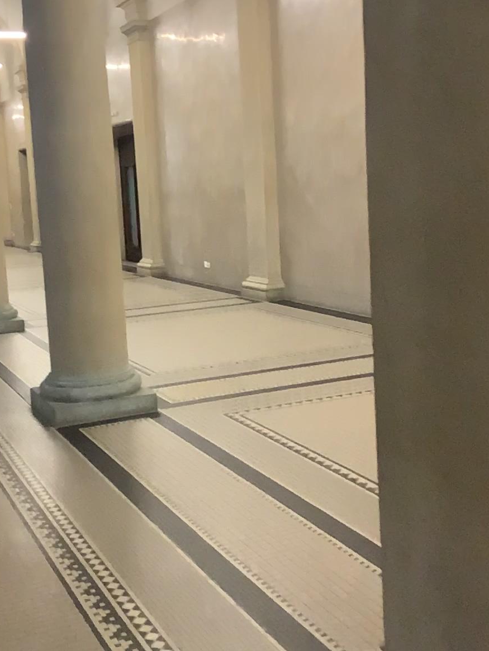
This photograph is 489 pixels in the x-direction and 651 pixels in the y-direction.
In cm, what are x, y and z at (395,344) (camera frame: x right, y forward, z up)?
(34, 205, -4)

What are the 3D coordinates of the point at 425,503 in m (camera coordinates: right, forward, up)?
(0.40, 2.03, -0.40)

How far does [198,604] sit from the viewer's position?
10.8 feet

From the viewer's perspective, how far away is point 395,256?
2020mm

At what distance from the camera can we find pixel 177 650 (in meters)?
2.98

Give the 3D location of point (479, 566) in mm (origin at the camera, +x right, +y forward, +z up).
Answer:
(476, 1867, -489)

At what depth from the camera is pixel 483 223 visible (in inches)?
68.4

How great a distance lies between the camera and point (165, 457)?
4.87 meters

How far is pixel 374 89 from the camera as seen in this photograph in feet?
6.55

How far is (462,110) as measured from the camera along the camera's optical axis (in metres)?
1.75

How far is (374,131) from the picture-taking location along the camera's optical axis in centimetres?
201

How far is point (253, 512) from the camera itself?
4.12 metres
